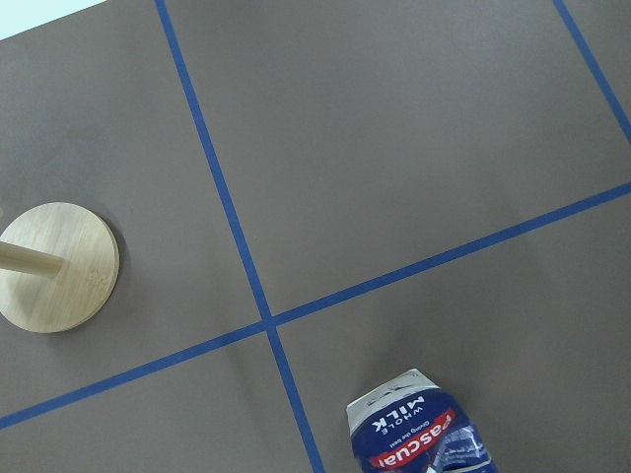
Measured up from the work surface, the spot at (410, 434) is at sixteen centimetres.
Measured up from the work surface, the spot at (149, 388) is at zero centimetres.
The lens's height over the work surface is forty-four centimetres.
